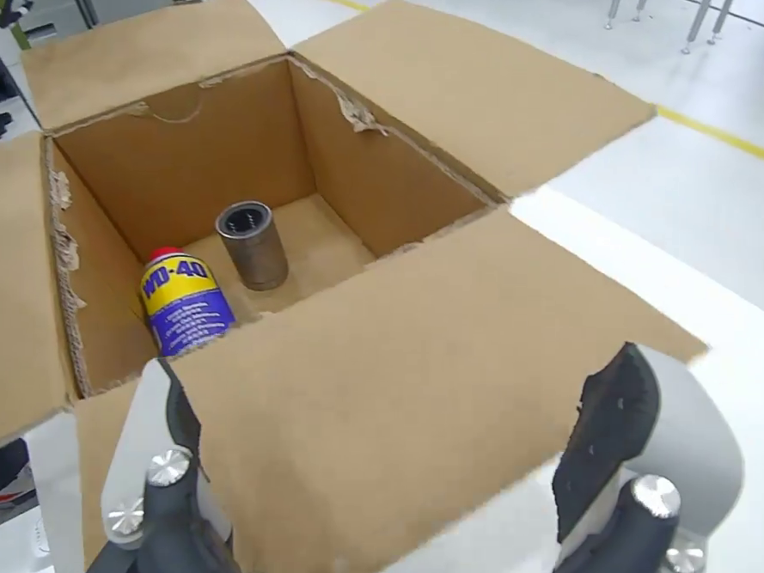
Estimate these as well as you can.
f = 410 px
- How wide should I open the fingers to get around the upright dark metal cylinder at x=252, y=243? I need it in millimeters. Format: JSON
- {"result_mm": 49}
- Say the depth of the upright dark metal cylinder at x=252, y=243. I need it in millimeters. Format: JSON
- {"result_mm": 369}
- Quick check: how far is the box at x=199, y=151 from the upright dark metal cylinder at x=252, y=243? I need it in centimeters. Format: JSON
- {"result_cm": 12.6}
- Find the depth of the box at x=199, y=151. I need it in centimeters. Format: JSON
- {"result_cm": 40.5}
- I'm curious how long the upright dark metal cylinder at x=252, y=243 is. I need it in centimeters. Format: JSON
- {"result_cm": 8.5}
